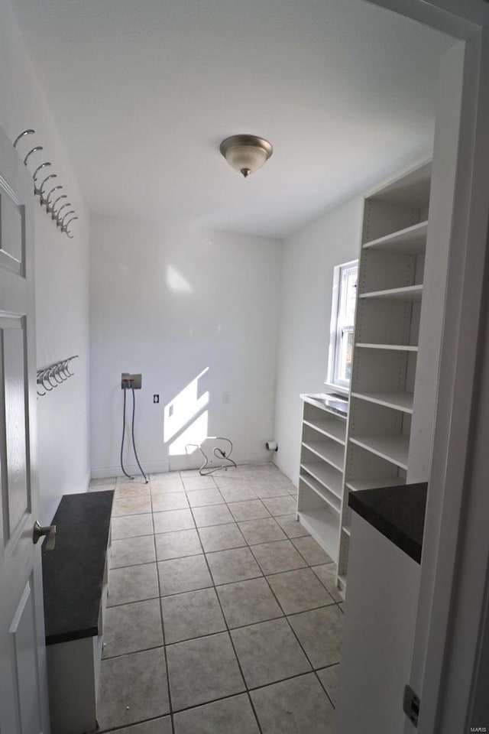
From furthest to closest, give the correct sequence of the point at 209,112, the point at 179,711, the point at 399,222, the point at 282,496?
the point at 282,496 → the point at 399,222 → the point at 209,112 → the point at 179,711

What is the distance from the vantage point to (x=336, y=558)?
2.30 meters

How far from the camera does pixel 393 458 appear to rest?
177 centimetres

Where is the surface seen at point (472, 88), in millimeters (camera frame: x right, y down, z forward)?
(340, -415, 508)

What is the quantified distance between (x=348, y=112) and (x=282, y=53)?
1.59ft

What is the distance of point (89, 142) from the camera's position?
201 cm

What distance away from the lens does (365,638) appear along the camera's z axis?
927 mm

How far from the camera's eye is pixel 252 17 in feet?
3.93

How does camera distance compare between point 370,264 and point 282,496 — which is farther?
point 282,496

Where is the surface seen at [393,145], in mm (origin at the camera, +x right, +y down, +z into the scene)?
(849, -1257, 1938)

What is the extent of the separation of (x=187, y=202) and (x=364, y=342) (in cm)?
194

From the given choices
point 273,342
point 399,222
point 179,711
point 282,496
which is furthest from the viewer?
point 273,342

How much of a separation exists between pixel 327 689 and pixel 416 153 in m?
2.80

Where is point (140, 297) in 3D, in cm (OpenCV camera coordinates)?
(-108, -73, 354)

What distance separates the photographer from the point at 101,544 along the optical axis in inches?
69.8

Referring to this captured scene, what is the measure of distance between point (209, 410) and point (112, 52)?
10.1 ft

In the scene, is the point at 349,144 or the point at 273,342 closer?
the point at 349,144

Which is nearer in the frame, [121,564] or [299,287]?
[121,564]

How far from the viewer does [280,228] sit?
11.6 ft

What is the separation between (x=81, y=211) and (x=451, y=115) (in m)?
2.67

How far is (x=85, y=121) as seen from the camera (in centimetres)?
181

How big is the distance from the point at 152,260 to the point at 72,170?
4.03 feet

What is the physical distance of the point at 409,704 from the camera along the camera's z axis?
0.63m
